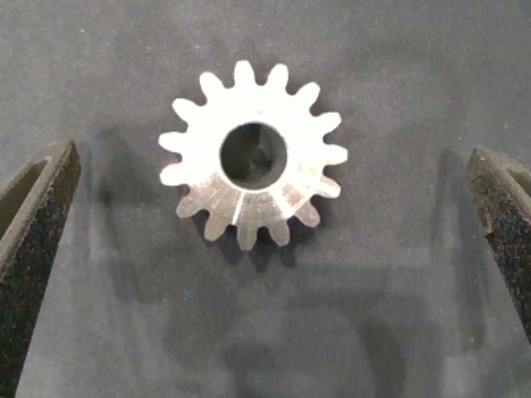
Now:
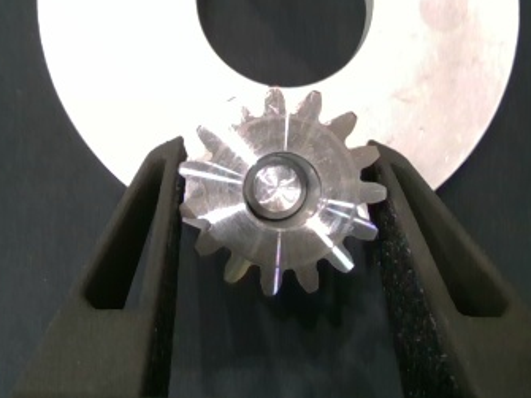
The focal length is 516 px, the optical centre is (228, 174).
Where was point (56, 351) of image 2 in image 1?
on the gripper
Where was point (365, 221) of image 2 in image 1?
on the gripper
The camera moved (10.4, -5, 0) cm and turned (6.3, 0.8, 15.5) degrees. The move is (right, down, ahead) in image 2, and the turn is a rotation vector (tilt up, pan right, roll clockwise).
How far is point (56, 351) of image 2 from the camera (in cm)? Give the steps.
In image 1: it moves with the camera, so can't triangulate
Estimated depth: about 7.0 cm
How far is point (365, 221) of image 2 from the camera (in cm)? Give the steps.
In image 1: it moves with the camera, so can't triangulate
Estimated depth: about 10.5 cm
